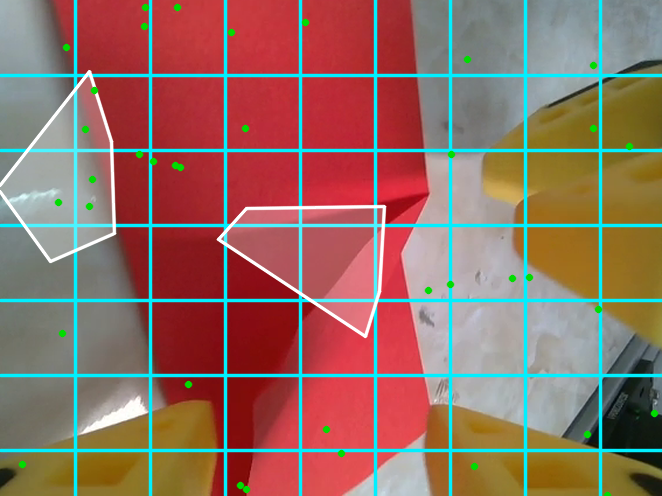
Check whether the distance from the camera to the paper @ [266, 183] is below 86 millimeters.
no
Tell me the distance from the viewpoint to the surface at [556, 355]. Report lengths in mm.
296
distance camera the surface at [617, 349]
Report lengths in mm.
398
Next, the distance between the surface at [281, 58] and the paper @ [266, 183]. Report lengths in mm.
35
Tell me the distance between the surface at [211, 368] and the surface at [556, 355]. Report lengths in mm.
253
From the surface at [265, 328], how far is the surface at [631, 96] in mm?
126
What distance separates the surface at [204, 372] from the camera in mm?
117
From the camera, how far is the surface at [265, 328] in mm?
128
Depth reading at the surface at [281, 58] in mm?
129
